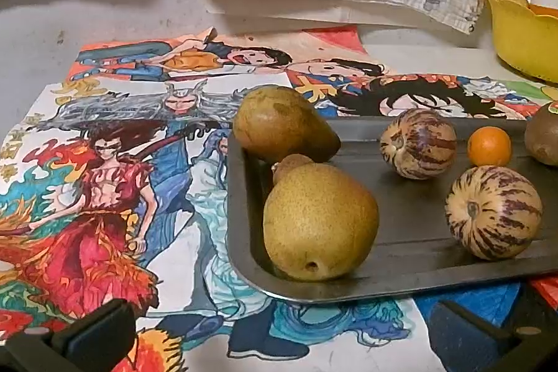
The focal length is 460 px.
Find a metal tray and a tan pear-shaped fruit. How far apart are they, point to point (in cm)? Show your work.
Metal tray: pixel (414, 255), depth ≈ 24.3 cm
Tan pear-shaped fruit: pixel (320, 216), depth ≈ 19.5 cm
Offset across the image ≈ 6.1 cm
Depth offset = 24.3 - 19.5 = 4.8 cm
Total distance = √(offset across the image² + depth offset²) = √(6.1² + 4.8²) = 7.8 cm
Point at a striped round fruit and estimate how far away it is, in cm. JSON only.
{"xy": [493, 207], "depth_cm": 21.0}
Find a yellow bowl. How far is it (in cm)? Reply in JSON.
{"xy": [548, 48], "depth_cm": 49.2}
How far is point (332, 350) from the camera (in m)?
0.185
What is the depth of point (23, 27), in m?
0.528
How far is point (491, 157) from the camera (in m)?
0.316
